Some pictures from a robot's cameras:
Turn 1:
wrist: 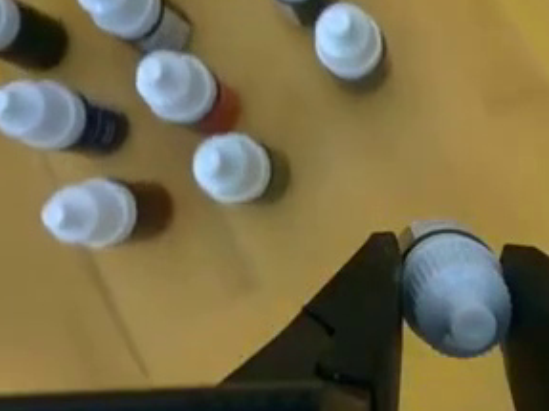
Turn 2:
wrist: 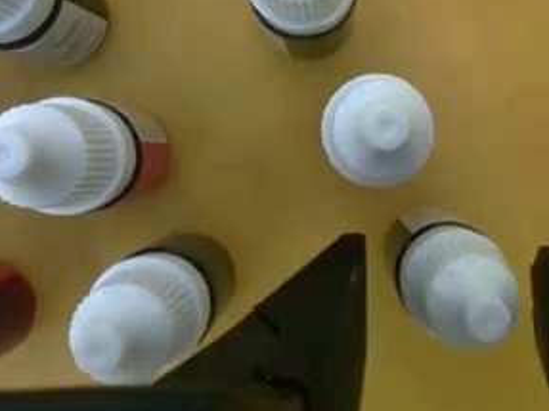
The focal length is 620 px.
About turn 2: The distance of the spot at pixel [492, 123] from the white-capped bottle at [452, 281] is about 5.2cm.
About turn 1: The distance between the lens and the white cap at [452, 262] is 9.0cm.
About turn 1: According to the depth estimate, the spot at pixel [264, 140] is 20.0cm from the camera.
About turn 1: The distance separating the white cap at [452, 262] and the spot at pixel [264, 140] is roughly 11.8cm.
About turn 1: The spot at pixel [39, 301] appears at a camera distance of 21.7cm.
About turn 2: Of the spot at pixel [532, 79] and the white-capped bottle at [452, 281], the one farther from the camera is the spot at pixel [532, 79].
